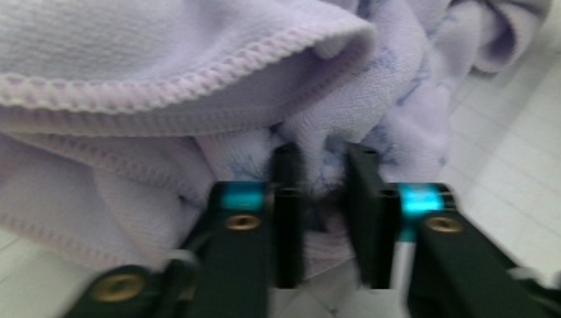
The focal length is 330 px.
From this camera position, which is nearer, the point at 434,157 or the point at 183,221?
the point at 183,221

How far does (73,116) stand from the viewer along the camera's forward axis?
69mm

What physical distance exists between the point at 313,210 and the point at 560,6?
25.8 cm

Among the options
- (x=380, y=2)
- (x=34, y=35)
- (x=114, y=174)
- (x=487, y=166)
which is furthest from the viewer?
(x=487, y=166)

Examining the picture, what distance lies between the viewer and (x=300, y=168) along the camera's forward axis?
0.089m

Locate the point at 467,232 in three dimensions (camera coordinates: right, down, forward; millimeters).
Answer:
(38, 15, 65)

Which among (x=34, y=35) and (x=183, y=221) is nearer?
(x=34, y=35)

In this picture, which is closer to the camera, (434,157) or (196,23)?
(196,23)

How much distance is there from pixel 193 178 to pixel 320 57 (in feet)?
0.155

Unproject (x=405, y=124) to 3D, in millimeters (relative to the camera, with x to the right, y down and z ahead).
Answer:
(46, -13, 120)

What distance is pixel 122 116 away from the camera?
0.074 metres

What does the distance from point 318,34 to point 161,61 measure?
0.117 ft

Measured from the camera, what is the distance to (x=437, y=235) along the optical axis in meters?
0.065

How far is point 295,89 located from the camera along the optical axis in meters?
0.090

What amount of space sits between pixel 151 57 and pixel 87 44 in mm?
12

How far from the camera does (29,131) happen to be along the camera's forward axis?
69 mm

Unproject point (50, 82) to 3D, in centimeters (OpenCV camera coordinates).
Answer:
(-4.4, -1.5, 6.5)

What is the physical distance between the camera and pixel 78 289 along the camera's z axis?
10.1 cm

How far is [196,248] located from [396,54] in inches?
3.18

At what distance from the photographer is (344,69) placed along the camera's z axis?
3.55 inches

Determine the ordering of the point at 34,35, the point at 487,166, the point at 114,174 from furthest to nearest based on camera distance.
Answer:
the point at 487,166
the point at 114,174
the point at 34,35

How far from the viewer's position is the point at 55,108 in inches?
2.56

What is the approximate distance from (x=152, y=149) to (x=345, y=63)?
0.056m
